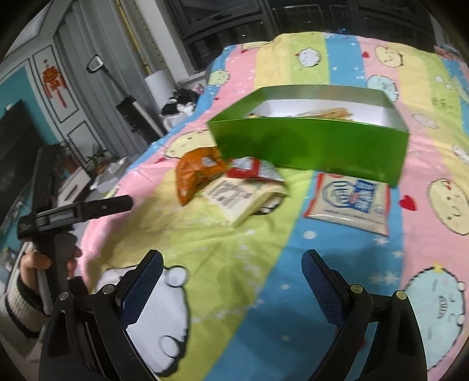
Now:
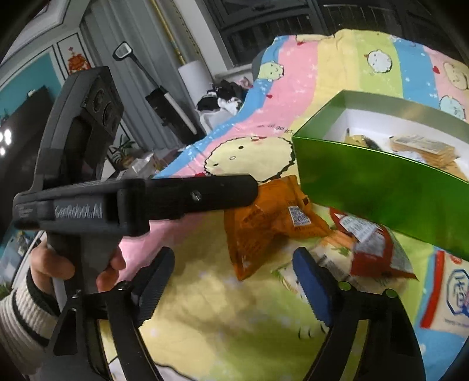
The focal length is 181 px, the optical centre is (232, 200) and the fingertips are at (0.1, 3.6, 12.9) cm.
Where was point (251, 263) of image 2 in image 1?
[187, 192]
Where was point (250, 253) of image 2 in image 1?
[185, 187]
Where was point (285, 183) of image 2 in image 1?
[205, 149]
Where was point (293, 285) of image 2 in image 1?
[206, 196]
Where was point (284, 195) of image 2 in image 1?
[201, 153]
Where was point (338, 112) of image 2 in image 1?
[256, 103]
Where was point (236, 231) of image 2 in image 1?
[178, 177]
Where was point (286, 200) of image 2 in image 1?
[202, 155]
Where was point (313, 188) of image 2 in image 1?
[229, 150]
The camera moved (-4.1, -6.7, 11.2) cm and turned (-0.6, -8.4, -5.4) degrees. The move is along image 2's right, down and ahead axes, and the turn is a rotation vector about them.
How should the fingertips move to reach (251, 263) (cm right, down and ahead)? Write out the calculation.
Same point in image 1: (187, 192)
Lens distortion: small
Without the rotation = (187, 192) rotated by (0.6, 8.4, 5.4) degrees = (215, 187)
Shift in y = 187 - 263 = -76 px
Pixels from centre = 187 - 200 = -13 px
Depth = (focal length × move down - pixels from centre × move ahead) / shift = (181 × (-6.7) - (-13) × 11.2) / (-76) = (-1212.7 - (-145.6)) / (-76) = -1067.1 / (-76) = 14.0 cm
Right of the camera ≈ 1.5 cm
Down from the camera ≈ 5.1 cm
Offset = (right, down, depth) - fingertips = (1.5, 5.1, 14.0) - (0.1, 3.6, 12.9) = (1.4, 1.5, 1.1) cm
If I closed now, would that point be between the fingertips? maybe
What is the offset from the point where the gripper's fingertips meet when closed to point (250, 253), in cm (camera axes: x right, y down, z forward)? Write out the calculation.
Same point in image 1: (185, 187)
Lens distortion: small
Without the rotation = (185, 187) rotated by (0.6, 8.4, 5.4) degrees = (214, 182)
Shift in y = 182 - 253 = -71 px
Pixels from centre = 182 - 200 = -18 px
Depth = (focal length × move down - pixels from centre × move ahead) / shift = (181 × (-6.7) - (-18) × 11.2) / (-71) = (-1212.7 - (-201.6)) / (-71) = -1011.1 / (-71) = 14.2 cm
Right of the camera = (x - centre x) × depth / focal length = (250 - 232) × 14.2 / 181 = 1.4 cm
Down from the camera = (y - centre y) × depth / focal length = (253 - 200) × 14.2 / 181 = 4.2 cm
Offset = (right, down, depth) - fingertips = (1.4, 4.2, 14.2) - (0.1, 3.6, 12.9) = (1.3, 0.6, 1.3) cm
If I closed now, would that point be between the fingertips? maybe
